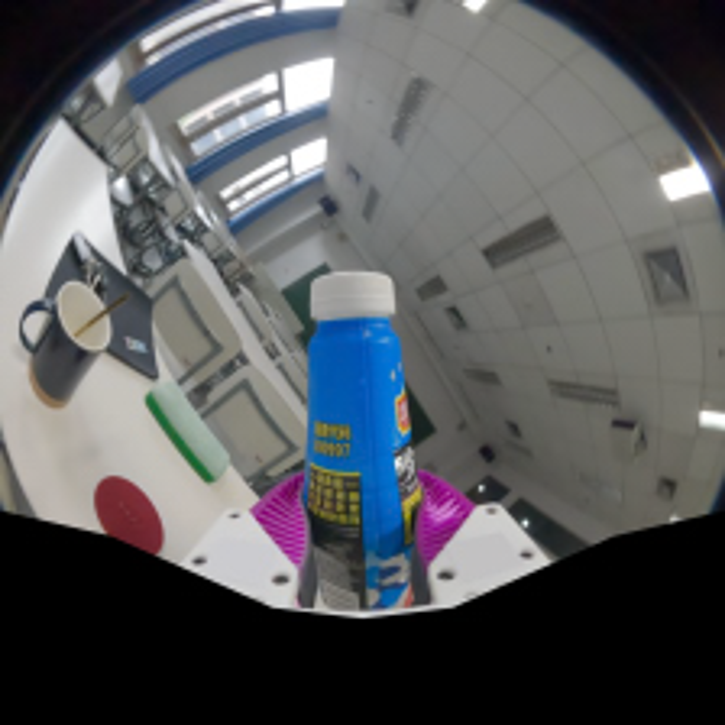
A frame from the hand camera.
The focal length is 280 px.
how far past pixel x=538, y=270 is pixel x=506, y=428, depth-wise
Answer in a sentence.
My estimate is 2.77 m.
how far past pixel x=535, y=318 is pixel x=542, y=516, depth-wise
Answer in a sentence.
My estimate is 1.48 m.
Depth estimate for pixel x=425, y=250, please. Tell me briefly.
Approximately 3.72 m.
Where along the depth axis is pixel x=438, y=228, counting from the camera? Tell me briefly.
3.09 m or so.
Less than 2.9 m between the lens and pixel x=254, y=286? True or false?
false
